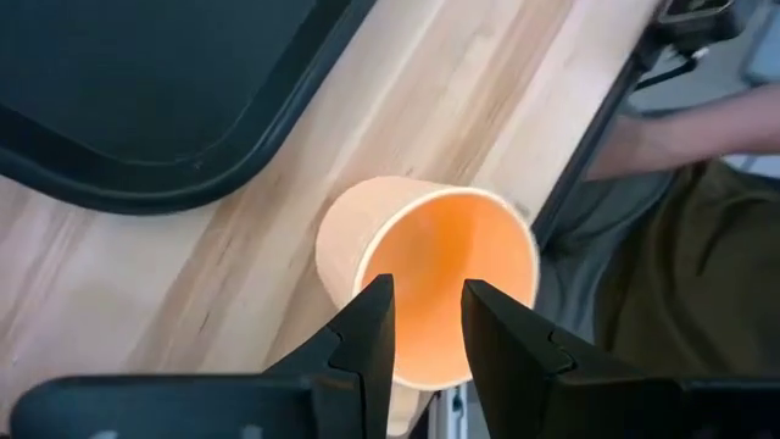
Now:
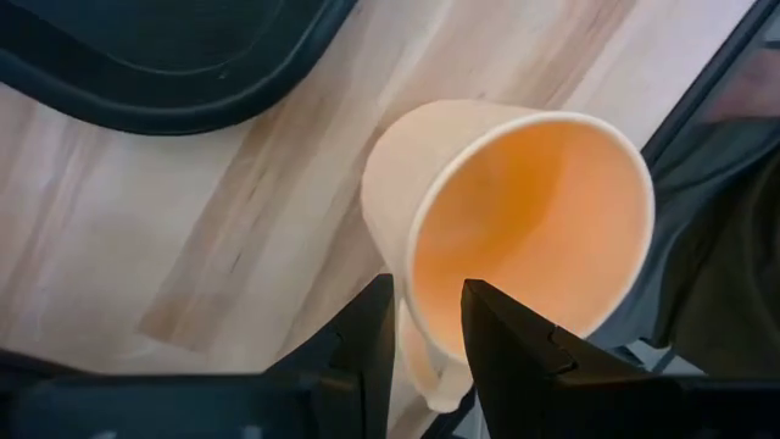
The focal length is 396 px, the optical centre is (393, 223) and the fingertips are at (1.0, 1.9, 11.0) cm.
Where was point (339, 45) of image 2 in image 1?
[293, 137]
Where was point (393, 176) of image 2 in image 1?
[341, 239]
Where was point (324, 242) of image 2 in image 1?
[285, 298]
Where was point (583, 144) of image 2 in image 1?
[484, 214]
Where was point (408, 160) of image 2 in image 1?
[353, 226]
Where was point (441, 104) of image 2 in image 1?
[378, 179]
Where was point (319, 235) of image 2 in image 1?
[281, 292]
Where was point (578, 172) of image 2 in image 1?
[486, 235]
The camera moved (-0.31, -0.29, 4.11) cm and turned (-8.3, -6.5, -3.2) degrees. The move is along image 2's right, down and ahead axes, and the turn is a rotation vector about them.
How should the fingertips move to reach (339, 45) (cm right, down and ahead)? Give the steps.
In image 1: (293, 137)
Lens distortion: small
Without the rotation = (293, 137) rotated by (8.3, 6.5, 3.2) degrees = (343, 73)
Shift in y = 73 - 45 = 28 px
Pixels from centre = 73 - 223 = -150 px
Depth = (focal length × move down - pixels from centre × move ahead) / shift = (396 × (-0.29) - (-150) × 4.11) / 28 = (-114.84 - (-616.5)) / 28 = 501.66 / 28 = 17.9 cm
Right of the camera = (x - centre x) × depth / focal length = (339 - 393) × 17.9 / 396 = -2.4 cm
Down from the camera = (y - centre y) × depth / focal length = (45 - 223) × 17.9 / 396 = -8.0 cm
From the fingertips = (right, down, depth) - fingertips = (-2.4, -8.0, 17.9) - (1.0, 1.9, 11.0) = (-3.4, -9.9, 6.9) cm
Would closing now pinch that exact spot? no
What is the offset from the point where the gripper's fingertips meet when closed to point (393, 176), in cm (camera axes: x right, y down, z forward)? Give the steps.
In image 1: (341, 239)
Lens distortion: small
Without the rotation = (341, 239) rotated by (8.3, 6.5, 3.2) degrees = (387, 180)
Shift in x = 387 - 393 = -6 px, too small to triangulate
Depth by eye ≈ 14.9 cm
Right of the camera = (x - centre x) × depth / focal length = (393 - 393) × 14.9 / 396 = 0.0 cm
Down from the camera = (y - centre y) × depth / focal length = (176 - 223) × 14.9 / 396 = -1.8 cm
From the fingertips = (right, down, depth) - fingertips = (0.0, -1.8, 14.9) - (1.0, 1.9, 11.0) = (-1.0, -3.7, 3.9) cm
Would closing now pinch that exact spot? no
